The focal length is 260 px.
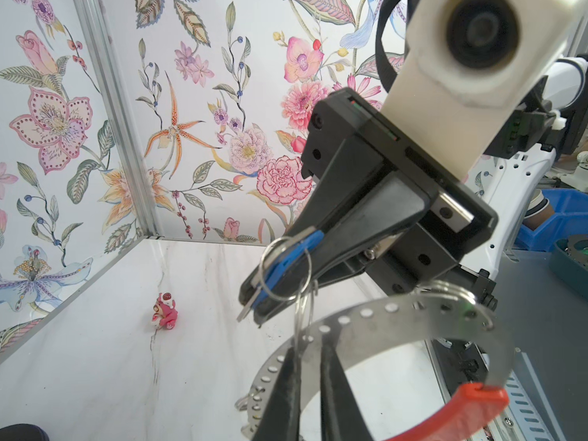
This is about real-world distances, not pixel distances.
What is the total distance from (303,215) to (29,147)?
0.681 meters

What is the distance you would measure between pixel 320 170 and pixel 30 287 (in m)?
0.692

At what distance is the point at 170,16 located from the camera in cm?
59.0

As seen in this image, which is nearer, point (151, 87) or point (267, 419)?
point (267, 419)

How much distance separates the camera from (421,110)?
0.111m

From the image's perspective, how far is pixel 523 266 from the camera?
0.620m

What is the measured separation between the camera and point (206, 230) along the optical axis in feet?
2.746

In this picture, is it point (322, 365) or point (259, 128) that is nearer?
point (322, 365)

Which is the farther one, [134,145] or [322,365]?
[134,145]

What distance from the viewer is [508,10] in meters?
0.056

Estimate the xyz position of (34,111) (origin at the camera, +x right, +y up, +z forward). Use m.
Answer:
(-0.502, 0.199, 0.537)

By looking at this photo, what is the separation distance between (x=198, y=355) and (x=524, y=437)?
1.589 ft

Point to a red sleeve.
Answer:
(463, 406)

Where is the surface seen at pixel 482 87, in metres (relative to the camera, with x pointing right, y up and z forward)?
(0.052, 0.035, 0.069)

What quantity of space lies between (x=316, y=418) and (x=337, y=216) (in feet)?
1.208

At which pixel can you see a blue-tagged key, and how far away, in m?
[289, 260], 0.085 m

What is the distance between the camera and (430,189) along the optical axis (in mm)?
109

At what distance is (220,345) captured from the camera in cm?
47.5

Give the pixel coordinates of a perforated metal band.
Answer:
(386, 321)

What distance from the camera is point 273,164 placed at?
0.708 metres
